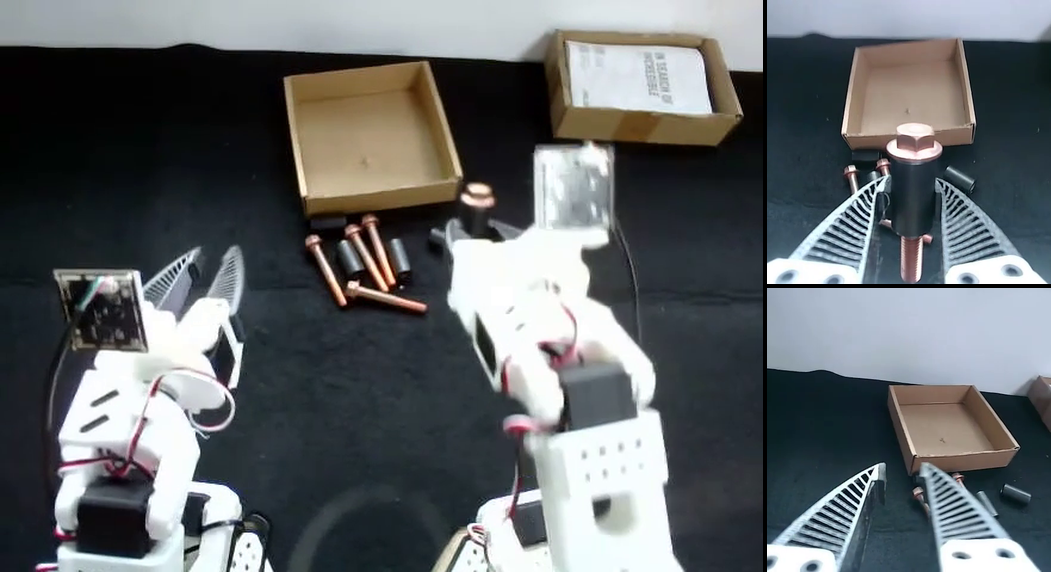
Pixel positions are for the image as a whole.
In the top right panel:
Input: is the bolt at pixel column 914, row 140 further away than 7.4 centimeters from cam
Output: Yes.
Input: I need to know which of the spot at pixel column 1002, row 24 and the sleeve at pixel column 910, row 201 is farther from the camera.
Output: The more distant is the spot at pixel column 1002, row 24.
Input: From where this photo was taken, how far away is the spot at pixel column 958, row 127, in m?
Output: 0.321 meters, roughly.
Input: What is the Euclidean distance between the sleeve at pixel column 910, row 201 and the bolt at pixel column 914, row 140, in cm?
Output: The distance is about 2.6 centimeters.
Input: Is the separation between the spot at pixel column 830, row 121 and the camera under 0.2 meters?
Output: No.
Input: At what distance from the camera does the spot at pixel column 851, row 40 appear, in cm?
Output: Close to 48.9 centimeters.
